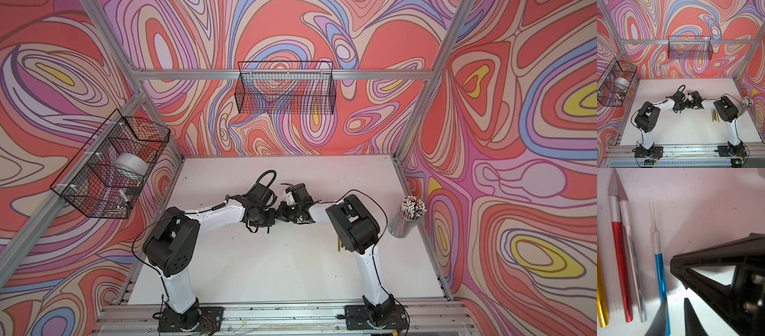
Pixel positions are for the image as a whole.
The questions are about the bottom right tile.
Measured from the fingertips, the blue knife at [660, 272] is 3.3 cm away.
The Euclidean distance from the gripper fingertips to the silver knife at [633, 272] is 5.1 cm.
In this image, the red knife at [622, 272] sits on the gripper's left.
Looking down the gripper's axis, the fingertips are behind the red knife at [622, 272] by 0.8 cm.
